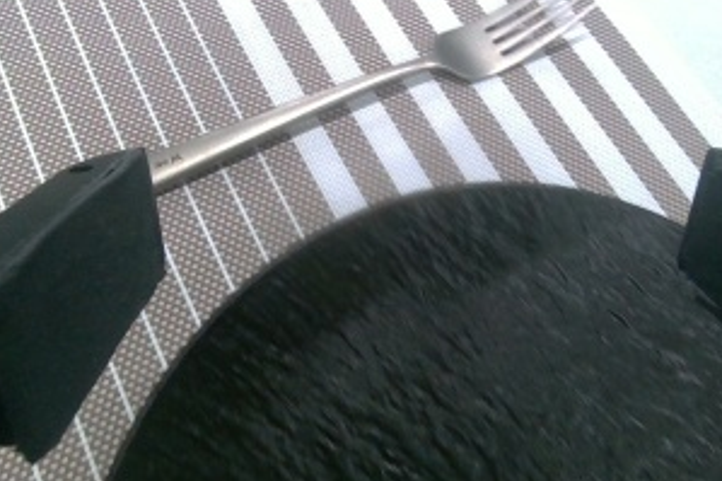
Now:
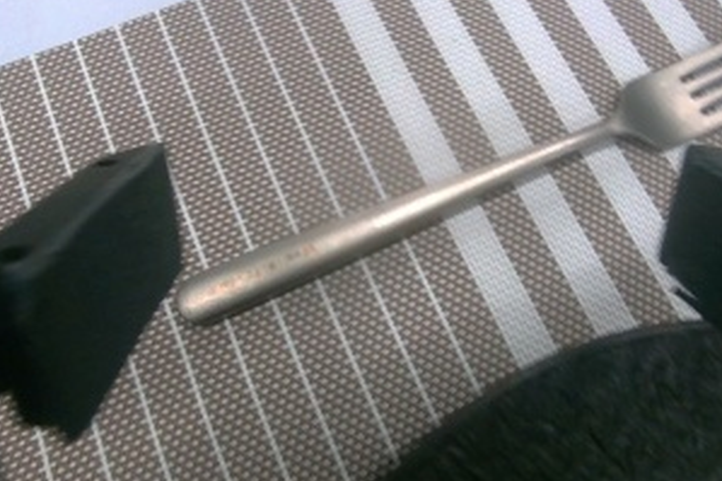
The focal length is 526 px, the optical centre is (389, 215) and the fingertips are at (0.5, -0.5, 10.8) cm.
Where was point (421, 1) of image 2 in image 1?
out of view
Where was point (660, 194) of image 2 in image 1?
[468, 115]
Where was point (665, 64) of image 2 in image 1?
[474, 19]
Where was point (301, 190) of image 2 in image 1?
[169, 109]
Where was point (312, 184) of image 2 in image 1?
[178, 104]
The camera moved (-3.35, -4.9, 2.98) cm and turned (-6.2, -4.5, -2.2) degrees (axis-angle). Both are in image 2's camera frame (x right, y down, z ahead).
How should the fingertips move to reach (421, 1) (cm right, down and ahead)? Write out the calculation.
Same point in image 1: out of view, so can't triangulate
Estimated depth: about 16.2 cm
Right of the camera = (x - centre x) * depth / focal length = (421 - 389) * 16.2 / 526 = 1.0 cm
Down from the camera = (y - centre y) * depth / focal length = (1 - 215) * 16.2 / 526 = -6.6 cm
Offset = (right, down, depth) - fingertips = (1.0, -6.6, 16.2) - (0.5, -0.5, 10.8) = (0.5, -6.1, 5.4) cm
If I closed now, would that point be between the fingertips? no
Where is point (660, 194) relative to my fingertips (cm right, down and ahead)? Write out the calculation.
Same point in image 1: (468, 115)
Lens distortion: small
With the camera's turn undone = (468, 115) rotated by (6.2, 4.5, 2.2) degrees = (519, 57)
Parallax in x = 519 - 660 = -141 px
Pixels from centre = 519 - 389 = 130 px
Depth = (focal length * move right - pixels from centre * move ahead) / parallax = (526 * (-3.35) - 130 * 2.98) / (-141) = (-1762.1 - 387.4) / (-141) = -2149.5 / (-141) = 15.2 cm
Right of the camera = (x - centre x) * depth / focal length = (660 - 389) * 15.2 / 526 = 7.8 cm
Down from the camera = (y - centre y) * depth / focal length = (194 - 215) * 15.2 / 526 = -0.6 cm
Offset = (right, down, depth) - fingertips = (7.8, -0.6, 15.2) - (0.5, -0.5, 10.8) = (7.3, -0.1, 4.4) cm
If I closed now, would that point be between the fingertips? no
